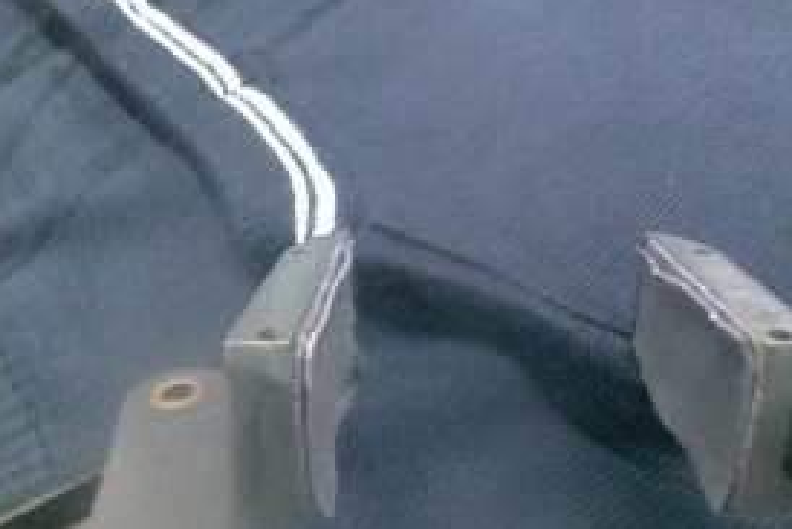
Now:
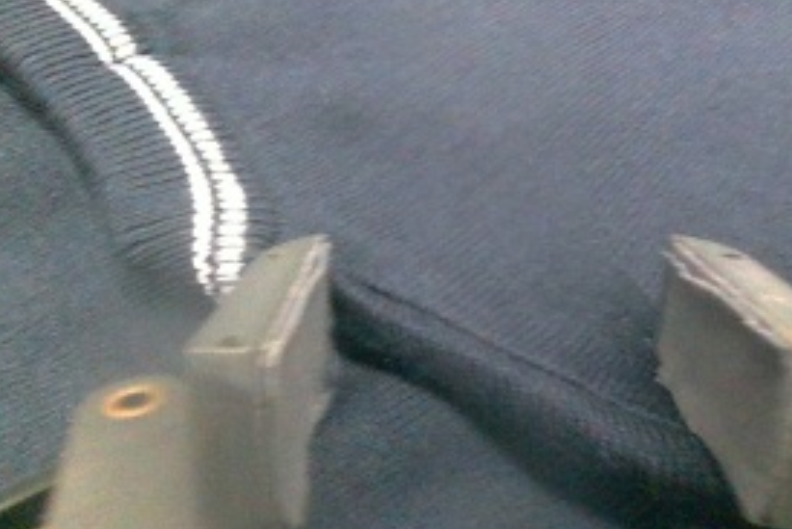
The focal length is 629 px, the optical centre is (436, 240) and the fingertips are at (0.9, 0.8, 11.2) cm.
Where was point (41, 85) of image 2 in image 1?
[170, 117]
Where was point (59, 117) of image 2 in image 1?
[184, 140]
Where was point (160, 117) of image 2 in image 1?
[265, 134]
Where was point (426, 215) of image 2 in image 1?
[490, 199]
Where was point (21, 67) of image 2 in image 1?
[154, 104]
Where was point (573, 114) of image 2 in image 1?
[613, 119]
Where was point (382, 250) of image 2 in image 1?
[456, 226]
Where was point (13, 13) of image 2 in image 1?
[145, 61]
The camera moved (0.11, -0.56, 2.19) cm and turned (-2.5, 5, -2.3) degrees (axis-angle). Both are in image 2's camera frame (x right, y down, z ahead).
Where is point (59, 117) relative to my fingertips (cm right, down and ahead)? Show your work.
In image 1: (184, 140)
Lens distortion: small
Without the rotation = (184, 140) rotated by (2.5, -5, 2.3) degrees = (120, 95)
Shift in x = 120 − 59 = 61 px
Pixels from centre = 120 − 436 = -316 px
Depth = (focal length × move right − pixels from centre × move ahead) / shift = (629 × 0.11 − (-316) × 2.19) / 61 = (69.19 − (-692.04)) / 61 = 761.23 / 61 = 12.5 cm
Right of the camera = (x − centre x) × depth / focal length = (59 − 436) × 12.5 / 629 = -7.5 cm
Down from the camera = (y − centre y) × depth / focal length = (117 − 240) × 12.5 / 629 = -2.4 cm
From the fingertips = (right, down, depth) − fingertips = (-7.5, -2.4, 12.5) − (0.9, 0.8, 11.2) = (-8.4, -3.2, 1.3) cm
Between the fingers? no
